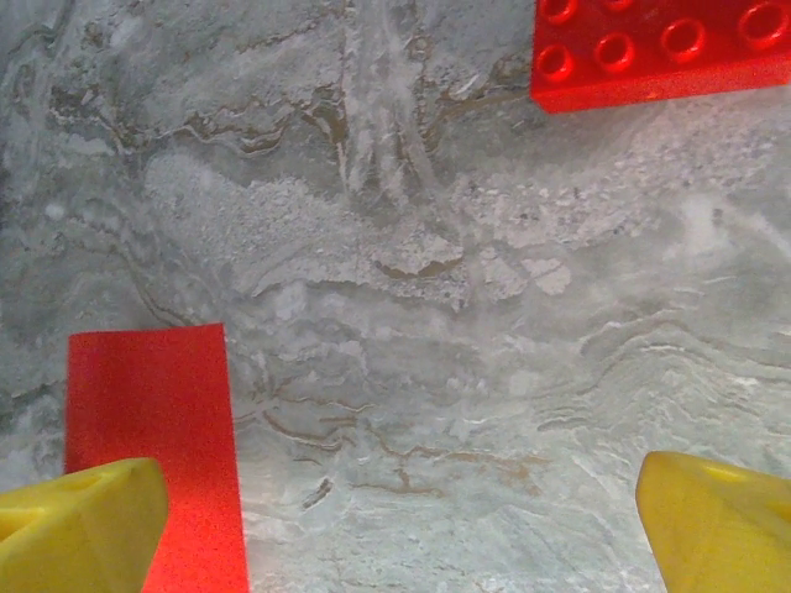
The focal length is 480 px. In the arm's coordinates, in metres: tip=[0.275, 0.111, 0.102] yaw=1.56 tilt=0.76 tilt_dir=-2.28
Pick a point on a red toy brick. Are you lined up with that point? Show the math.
Red toy brick: at (602, 52)
Going straight down, the gripper lands at: (552, 401)
Error right in the image ≈ 0.025 m
Error up in the image ≈ 0.102 m
Image right, in the arm's axes = (cos(yaw), sin(yaw)) = (cos(1.56), sin(1.56)) = (0.011, 1.000)
Image up, in the arm's axes = (-sin(yaw), cos(yaw)) = (-1.000, 0.011)
Move = error right · image right + error up · image up = 0.025 · (0.011, 1.000) + 0.102 · (-1.000, 0.011) = (-0.102, 0.026) m
New position = tip + move = (0.275, 0.111) + (-0.102, 0.026) = (0.173, 0.137) m
Length of the move = √((-0.102)² + 0.026²) = 0.105 m
Lined up (within 0.02 m)? 0.105 ≥ 0.02, so no
